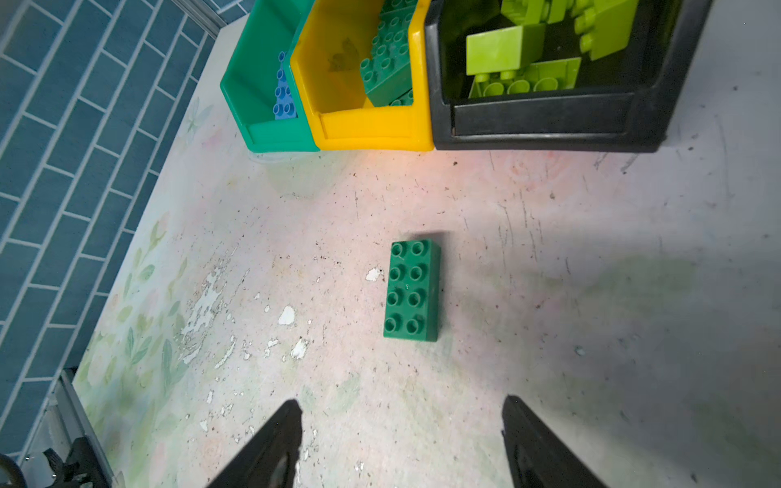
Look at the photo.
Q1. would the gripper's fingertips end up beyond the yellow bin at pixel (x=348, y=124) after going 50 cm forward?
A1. Yes

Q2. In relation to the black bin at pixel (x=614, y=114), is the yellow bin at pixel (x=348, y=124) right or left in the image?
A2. Left

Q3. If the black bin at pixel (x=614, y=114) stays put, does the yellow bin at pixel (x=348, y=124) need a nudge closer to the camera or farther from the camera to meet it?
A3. Closer

